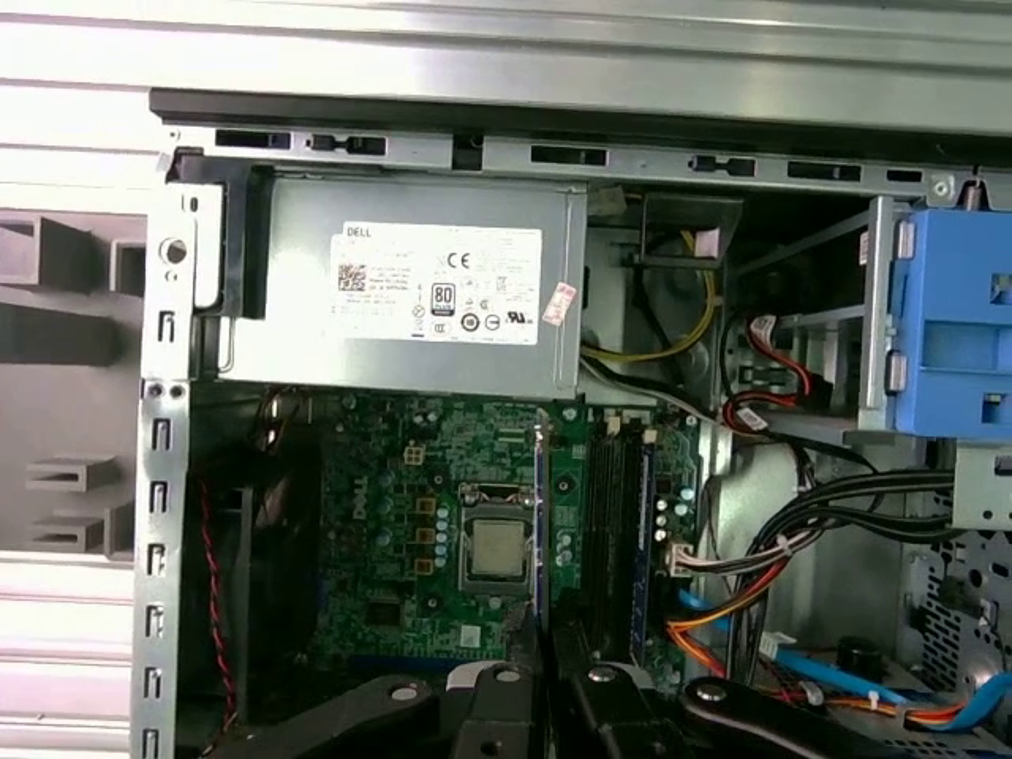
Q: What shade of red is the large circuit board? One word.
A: Green
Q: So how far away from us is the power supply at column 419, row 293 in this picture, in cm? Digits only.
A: 23.1
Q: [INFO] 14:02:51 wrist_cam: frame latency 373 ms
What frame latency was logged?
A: The logged frame latency was 373 ms.
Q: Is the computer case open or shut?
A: The computer case is open, with its insides showing.
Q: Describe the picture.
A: A black gripper holds a thin strip seen edge-on above the inside of a Dell desktop computer, with its power supply, motherboard, cables and a blue plastic part in view.
